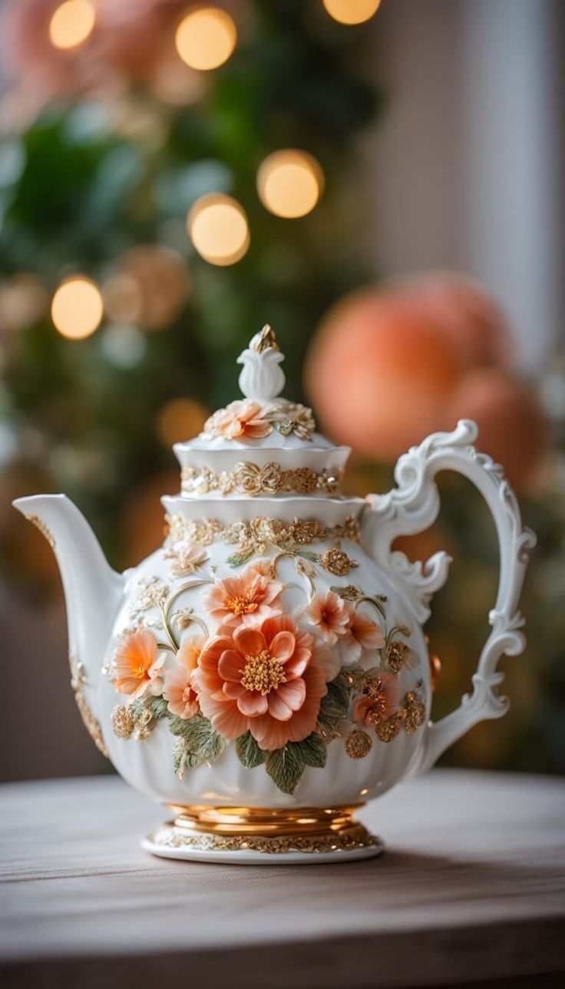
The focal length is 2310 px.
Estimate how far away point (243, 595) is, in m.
0.93
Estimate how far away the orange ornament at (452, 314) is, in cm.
135.9
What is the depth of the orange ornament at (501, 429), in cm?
131.3
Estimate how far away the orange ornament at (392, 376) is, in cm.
130.4
